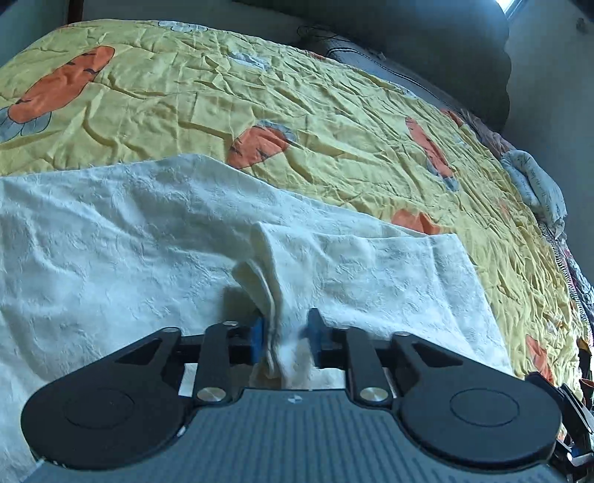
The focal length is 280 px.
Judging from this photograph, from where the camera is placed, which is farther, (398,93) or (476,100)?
(476,100)

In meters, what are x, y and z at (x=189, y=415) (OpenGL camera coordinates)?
(-0.025, -0.039, -0.053)

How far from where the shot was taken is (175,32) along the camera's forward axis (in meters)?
0.355

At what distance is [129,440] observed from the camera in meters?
0.040

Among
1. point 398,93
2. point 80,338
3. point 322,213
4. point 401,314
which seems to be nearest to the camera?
point 80,338

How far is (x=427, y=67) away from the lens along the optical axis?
119.5 centimetres

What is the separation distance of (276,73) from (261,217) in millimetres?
323

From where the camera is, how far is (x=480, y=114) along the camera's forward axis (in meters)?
1.524

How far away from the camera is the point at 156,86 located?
246 mm

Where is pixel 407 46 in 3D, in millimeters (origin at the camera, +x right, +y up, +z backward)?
(600, 1069, -1082)

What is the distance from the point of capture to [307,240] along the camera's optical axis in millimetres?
165

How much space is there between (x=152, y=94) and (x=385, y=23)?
1337 millimetres

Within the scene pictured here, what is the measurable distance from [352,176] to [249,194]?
143 millimetres

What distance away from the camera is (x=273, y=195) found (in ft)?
0.649

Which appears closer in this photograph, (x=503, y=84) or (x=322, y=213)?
(x=322, y=213)

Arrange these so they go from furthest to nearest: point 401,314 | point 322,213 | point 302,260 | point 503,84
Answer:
point 503,84 > point 322,213 > point 401,314 > point 302,260

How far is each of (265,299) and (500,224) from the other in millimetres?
512

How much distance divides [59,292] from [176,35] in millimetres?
477

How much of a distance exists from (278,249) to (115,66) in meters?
0.332

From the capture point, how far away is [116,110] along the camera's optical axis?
0.203 m

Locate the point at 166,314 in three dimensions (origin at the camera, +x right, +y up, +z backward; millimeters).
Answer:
(-70, -36, -137)

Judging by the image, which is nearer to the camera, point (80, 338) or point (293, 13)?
point (80, 338)

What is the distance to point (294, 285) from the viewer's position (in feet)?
0.482
